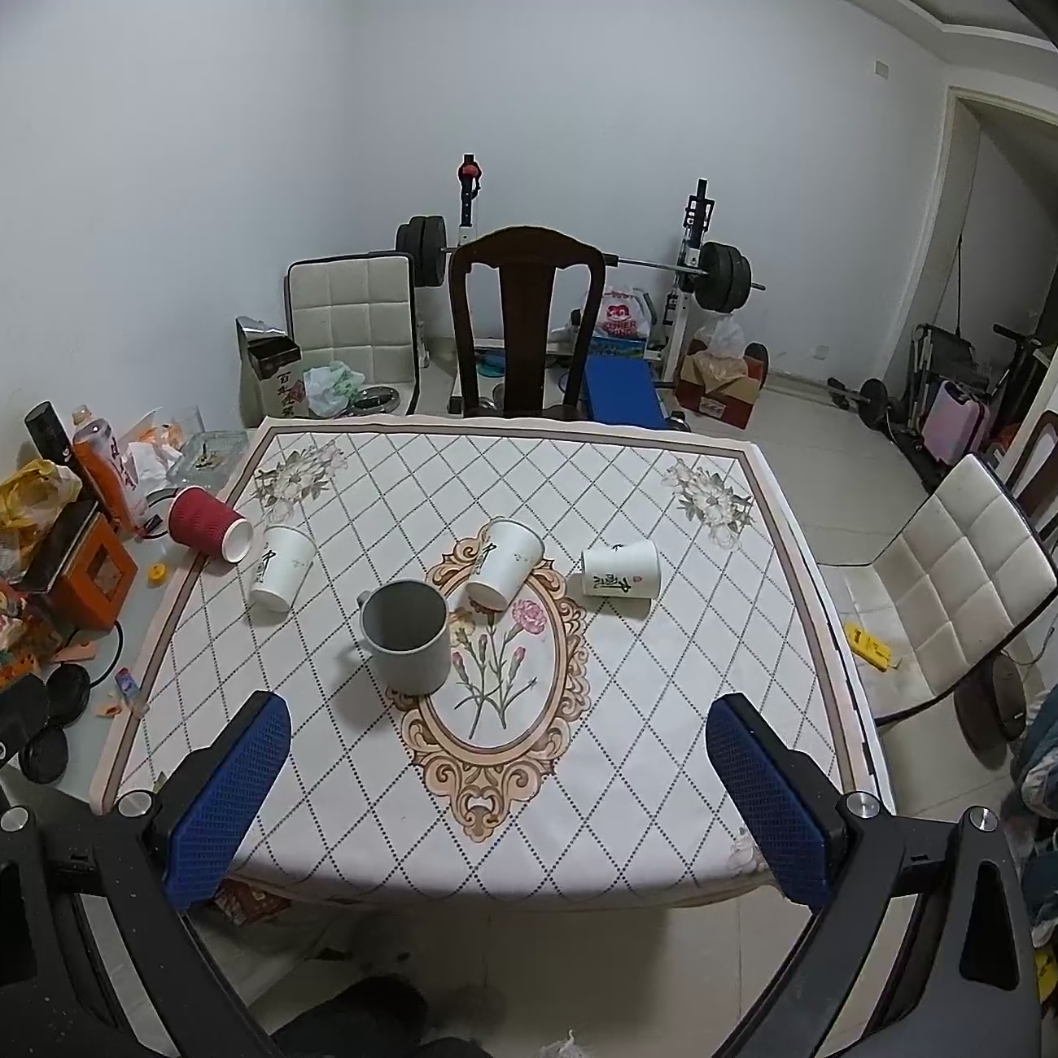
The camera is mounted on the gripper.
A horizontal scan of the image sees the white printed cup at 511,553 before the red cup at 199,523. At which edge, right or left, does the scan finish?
left
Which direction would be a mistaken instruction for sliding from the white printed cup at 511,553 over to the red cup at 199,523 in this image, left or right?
right
